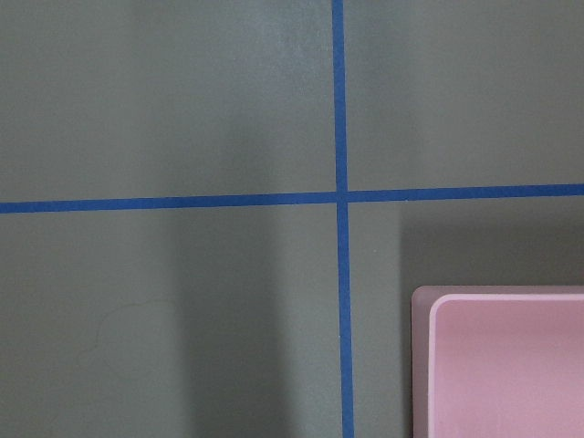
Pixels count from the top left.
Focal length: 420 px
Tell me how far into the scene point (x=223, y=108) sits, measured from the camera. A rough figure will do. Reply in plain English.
The camera depth at point (x=223, y=108) is 39cm.
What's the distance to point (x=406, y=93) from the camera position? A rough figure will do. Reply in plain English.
In camera coordinates, point (x=406, y=93) has a depth of 37cm.
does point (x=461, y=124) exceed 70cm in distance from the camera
Nope
